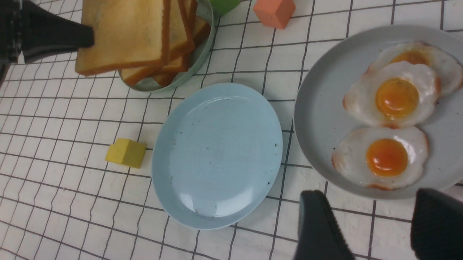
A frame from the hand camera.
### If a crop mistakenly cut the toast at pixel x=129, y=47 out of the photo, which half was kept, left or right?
right

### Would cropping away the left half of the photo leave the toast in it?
no

